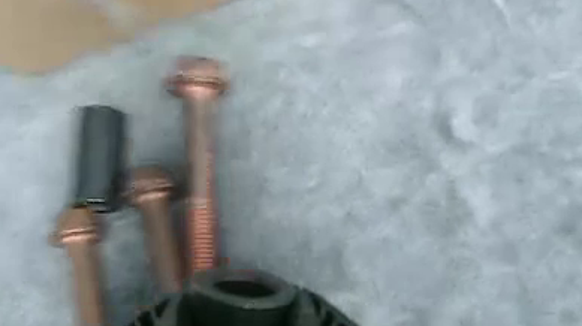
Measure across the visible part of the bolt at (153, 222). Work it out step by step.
Physical size ~ 3.8 cm
Opposite edges: (149, 166), (158, 285)
Apparent size = sqrt((158 - 149)**2 + (285 - 166)**2) = 119 px
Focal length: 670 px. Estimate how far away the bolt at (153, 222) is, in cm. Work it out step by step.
Depth = focal length * physical size / apparent size = 670 * 3.8 / 119 = 21.4 cm
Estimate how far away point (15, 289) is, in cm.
24.7
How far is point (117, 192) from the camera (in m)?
0.226
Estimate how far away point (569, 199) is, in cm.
17.0
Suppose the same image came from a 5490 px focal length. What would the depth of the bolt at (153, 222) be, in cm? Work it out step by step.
Depth = focal length * physical size / apparent size = 5490 * 3.8 / 119 = 175.3 cm
